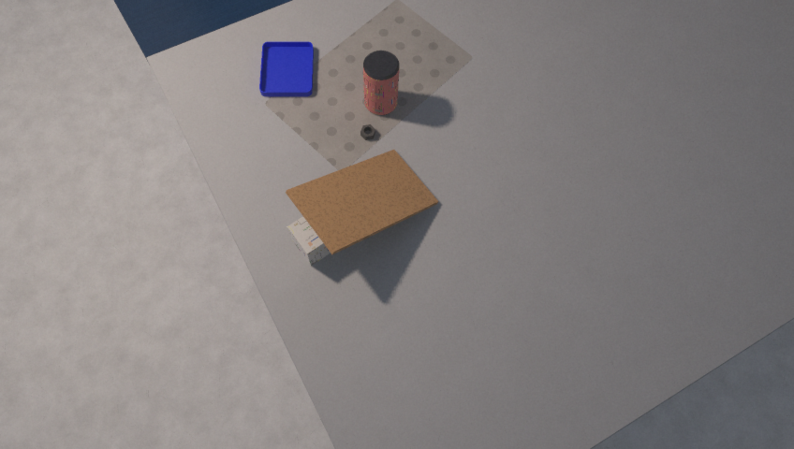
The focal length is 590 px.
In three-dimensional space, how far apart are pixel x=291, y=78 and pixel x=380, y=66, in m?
0.22 m
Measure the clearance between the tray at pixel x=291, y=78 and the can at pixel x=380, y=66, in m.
0.11 m
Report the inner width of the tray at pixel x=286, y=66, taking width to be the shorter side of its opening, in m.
0.10 m
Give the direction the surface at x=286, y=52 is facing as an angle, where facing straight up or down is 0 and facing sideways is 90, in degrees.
0°
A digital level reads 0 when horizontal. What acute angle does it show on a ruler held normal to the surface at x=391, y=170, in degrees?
67°
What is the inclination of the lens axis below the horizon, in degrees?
67°
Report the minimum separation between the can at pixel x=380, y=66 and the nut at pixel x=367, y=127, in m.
0.03 m
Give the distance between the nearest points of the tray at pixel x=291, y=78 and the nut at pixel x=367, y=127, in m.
0.13 m
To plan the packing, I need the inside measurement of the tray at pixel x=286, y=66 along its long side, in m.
0.12 m
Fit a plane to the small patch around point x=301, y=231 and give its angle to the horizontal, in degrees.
0°
